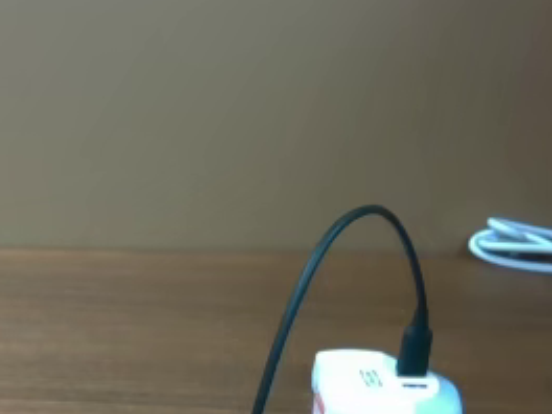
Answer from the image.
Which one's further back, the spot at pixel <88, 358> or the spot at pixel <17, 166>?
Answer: the spot at pixel <17, 166>
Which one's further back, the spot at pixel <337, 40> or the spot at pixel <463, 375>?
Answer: the spot at pixel <337, 40>
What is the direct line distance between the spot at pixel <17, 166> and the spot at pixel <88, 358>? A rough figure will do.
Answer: 0.22m
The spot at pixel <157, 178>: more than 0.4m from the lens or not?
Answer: yep
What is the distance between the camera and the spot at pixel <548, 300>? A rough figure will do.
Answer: 0.62m
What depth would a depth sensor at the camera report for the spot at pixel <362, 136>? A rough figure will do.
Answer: 0.65m
